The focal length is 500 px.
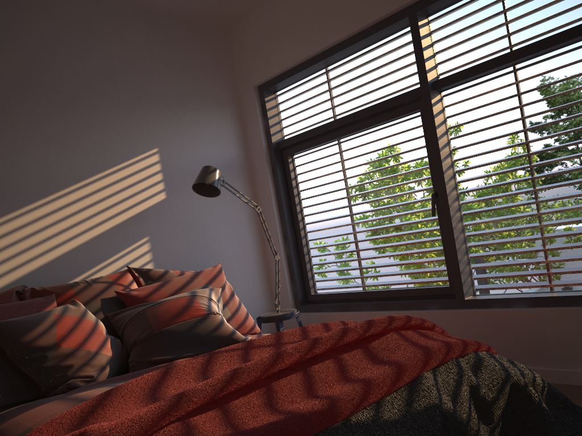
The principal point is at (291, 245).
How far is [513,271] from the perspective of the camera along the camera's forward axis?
303 centimetres

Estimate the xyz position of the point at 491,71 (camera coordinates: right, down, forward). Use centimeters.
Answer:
(118, -102, 295)

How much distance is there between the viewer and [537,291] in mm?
2951

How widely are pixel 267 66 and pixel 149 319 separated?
2.39 metres

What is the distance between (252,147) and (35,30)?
178 cm

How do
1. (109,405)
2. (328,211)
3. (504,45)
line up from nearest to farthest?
(109,405) → (504,45) → (328,211)

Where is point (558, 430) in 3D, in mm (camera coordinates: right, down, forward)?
(1085, 751, 2043)

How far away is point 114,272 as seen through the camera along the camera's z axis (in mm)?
3398

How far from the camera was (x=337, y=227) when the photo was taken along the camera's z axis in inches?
156

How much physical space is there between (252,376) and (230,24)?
353 cm

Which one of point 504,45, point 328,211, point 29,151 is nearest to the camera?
point 504,45

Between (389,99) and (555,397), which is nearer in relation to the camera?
(555,397)

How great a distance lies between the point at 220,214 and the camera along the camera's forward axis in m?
4.06

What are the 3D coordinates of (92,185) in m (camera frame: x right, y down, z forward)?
(-1.32, -0.40, 3.36)

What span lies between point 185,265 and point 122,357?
1328 millimetres

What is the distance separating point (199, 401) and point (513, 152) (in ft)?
7.83

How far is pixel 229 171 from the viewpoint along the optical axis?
4.17 meters

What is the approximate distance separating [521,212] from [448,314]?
0.76m

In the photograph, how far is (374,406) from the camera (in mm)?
1653

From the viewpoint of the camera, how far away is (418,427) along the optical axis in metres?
1.62

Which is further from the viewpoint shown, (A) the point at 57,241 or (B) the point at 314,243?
(B) the point at 314,243

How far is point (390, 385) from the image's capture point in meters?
1.71

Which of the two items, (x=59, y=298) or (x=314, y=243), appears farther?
(x=314, y=243)
